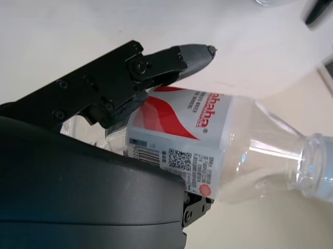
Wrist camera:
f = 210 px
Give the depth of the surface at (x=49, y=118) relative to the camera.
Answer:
6.8cm
